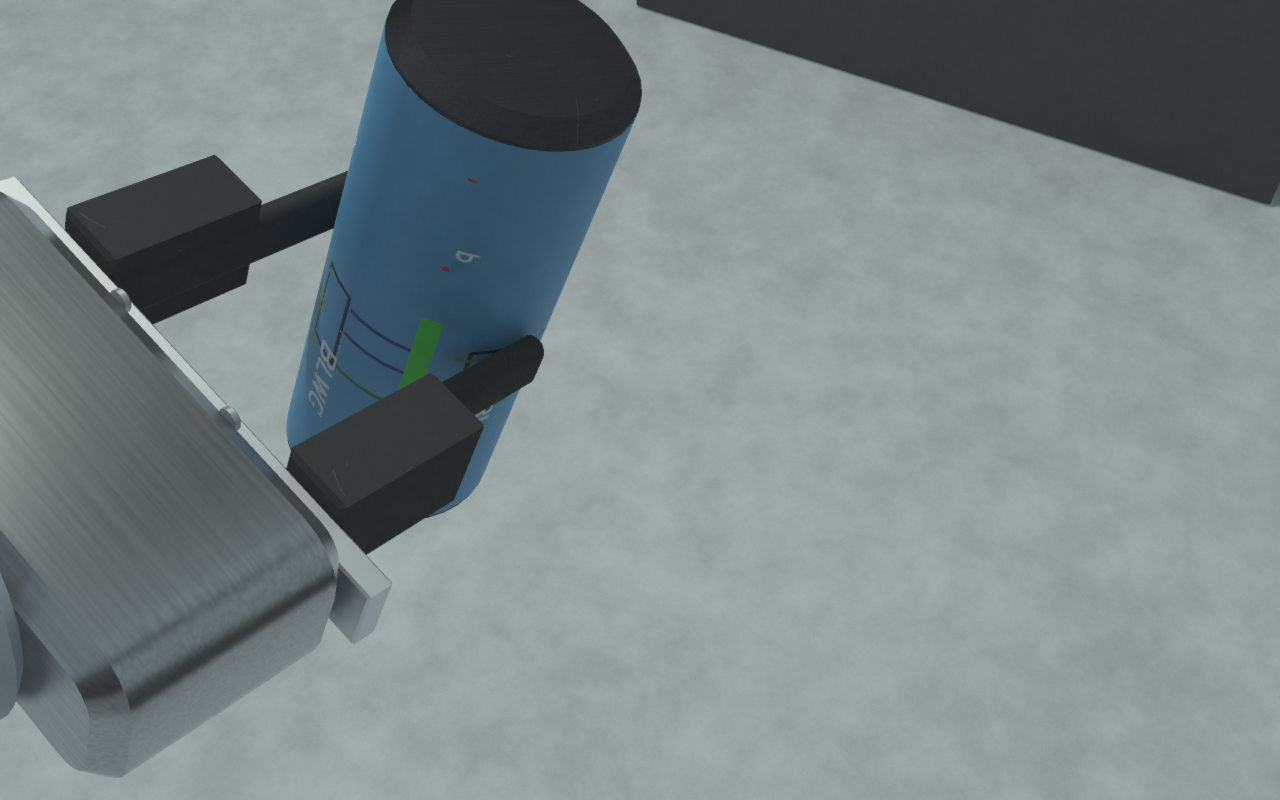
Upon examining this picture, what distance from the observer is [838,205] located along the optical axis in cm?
150.5

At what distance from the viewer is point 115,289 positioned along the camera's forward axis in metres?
0.277

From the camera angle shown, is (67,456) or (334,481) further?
(334,481)

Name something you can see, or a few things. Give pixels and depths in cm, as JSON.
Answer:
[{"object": "can", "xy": [463, 200], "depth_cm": 28.2}]

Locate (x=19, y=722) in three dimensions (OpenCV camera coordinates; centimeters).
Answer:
(-47.5, 24.7, 110.4)

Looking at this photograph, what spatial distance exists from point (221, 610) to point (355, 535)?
0.043 m

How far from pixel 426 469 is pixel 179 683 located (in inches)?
2.63

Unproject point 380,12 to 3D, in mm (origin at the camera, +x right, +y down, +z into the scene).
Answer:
(-311, -464, 1727)

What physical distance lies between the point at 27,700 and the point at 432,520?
989 millimetres

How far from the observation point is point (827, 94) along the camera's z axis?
5.344 feet

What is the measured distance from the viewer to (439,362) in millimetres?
317

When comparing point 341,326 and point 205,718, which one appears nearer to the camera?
point 205,718

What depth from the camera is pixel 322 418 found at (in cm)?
34.4

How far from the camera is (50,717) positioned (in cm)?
24.4

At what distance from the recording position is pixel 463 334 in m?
0.311

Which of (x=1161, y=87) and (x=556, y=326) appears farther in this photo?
(x=1161, y=87)

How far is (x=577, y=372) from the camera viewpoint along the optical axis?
53.02 inches

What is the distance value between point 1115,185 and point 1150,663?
58.9 cm
